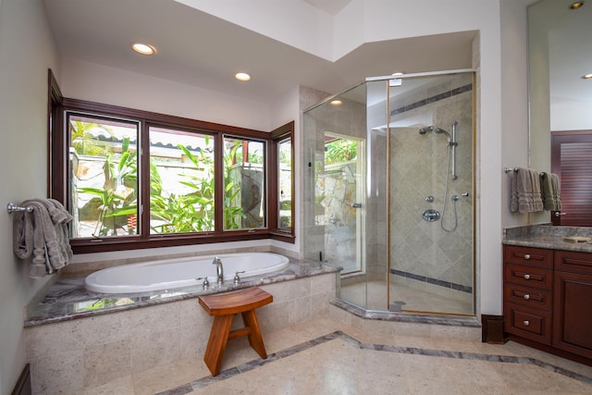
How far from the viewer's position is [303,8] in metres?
2.45

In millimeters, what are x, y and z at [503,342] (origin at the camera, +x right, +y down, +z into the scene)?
(1650, 1154, 2123)

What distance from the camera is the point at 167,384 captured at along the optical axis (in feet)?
5.58

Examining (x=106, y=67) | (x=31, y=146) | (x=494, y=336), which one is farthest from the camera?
(x=106, y=67)

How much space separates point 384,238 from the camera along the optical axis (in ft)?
8.92

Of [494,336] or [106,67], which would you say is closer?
[494,336]

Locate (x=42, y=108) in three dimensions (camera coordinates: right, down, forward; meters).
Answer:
(-1.82, -0.64, 1.91)

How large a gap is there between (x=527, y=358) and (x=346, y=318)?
1.33 meters

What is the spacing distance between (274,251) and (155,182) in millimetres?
1667

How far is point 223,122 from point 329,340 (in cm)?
269

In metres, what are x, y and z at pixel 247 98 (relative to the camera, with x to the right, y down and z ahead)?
(-0.64, -1.30, 3.51)

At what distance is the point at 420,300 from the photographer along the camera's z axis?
9.10 ft

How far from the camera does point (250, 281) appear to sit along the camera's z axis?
230cm

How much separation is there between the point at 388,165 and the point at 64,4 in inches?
115

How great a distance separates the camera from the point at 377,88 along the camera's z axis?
2.56 meters

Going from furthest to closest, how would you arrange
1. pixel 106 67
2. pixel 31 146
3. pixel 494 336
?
1. pixel 106 67
2. pixel 494 336
3. pixel 31 146

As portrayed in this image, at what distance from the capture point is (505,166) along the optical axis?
2164mm

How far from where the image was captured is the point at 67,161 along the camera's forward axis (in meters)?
2.53

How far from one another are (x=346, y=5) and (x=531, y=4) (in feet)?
5.17

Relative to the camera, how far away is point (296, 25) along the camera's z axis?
241 centimetres

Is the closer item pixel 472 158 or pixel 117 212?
pixel 472 158

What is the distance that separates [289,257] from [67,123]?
264cm

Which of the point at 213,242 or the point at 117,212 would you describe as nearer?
the point at 117,212
